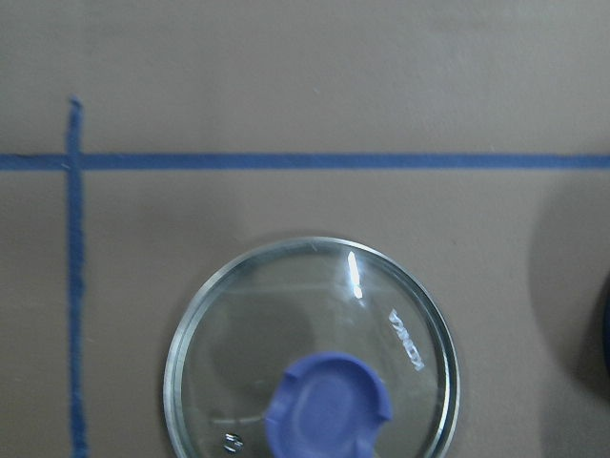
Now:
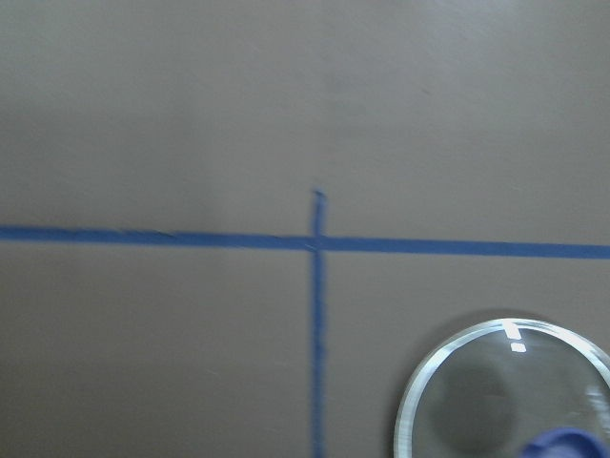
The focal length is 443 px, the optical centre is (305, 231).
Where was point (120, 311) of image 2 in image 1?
out of view
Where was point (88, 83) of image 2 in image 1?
out of view
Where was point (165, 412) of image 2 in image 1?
out of view
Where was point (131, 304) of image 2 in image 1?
out of view
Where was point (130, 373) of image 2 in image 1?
out of view
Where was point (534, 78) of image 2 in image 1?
out of view
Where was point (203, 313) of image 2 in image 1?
out of view
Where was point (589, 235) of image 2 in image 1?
[331, 139]
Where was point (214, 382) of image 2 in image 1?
out of view
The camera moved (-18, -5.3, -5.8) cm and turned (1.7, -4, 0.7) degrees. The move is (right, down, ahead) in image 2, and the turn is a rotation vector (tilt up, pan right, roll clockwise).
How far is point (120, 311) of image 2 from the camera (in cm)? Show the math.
Same point in image 1: out of view, so can't triangulate
Depth by eye: about 31.8 cm
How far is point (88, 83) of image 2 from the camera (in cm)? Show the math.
Same point in image 1: out of view, so can't triangulate
Depth by eye: about 32.6 cm
